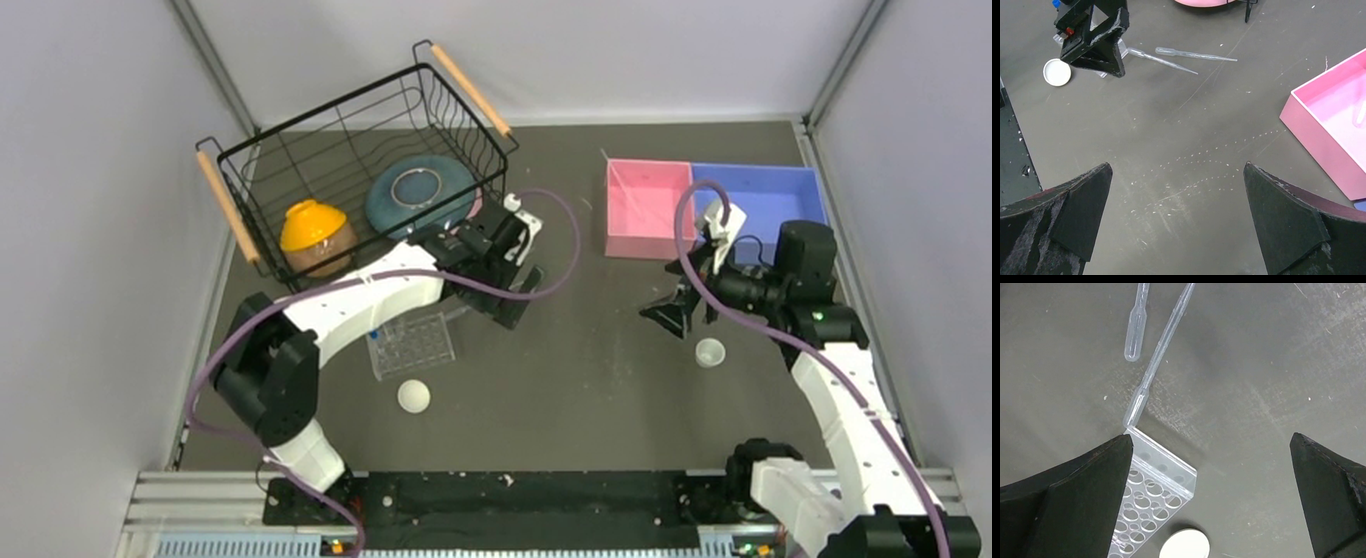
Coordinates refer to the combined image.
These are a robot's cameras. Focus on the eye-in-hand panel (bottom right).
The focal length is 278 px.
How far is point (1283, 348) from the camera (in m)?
0.21
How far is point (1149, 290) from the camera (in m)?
0.20
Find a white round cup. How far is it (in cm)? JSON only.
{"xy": [1185, 552], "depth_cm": 28.1}
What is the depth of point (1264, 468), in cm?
25.2
